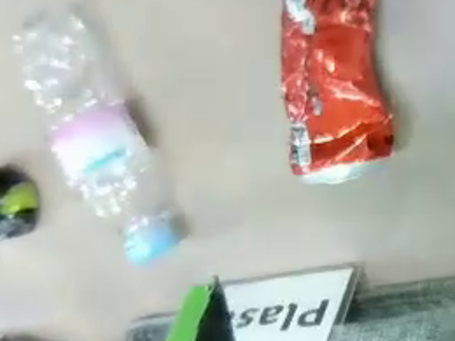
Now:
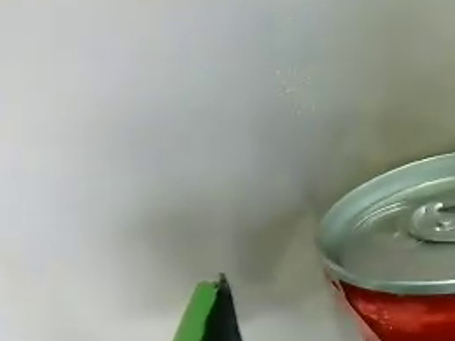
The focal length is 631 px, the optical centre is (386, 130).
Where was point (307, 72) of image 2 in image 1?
out of view
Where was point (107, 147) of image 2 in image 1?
out of view
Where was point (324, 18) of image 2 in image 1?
out of view
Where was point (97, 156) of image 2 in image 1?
out of view
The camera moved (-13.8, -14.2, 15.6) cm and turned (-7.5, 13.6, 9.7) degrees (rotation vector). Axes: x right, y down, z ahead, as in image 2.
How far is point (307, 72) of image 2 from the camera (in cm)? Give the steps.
Match in image 1: out of view, so can't triangulate
Depth by eye ~ 13.9 cm
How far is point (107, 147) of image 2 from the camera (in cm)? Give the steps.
Match in image 1: out of view, so can't triangulate
Depth by eye ~ 14.6 cm
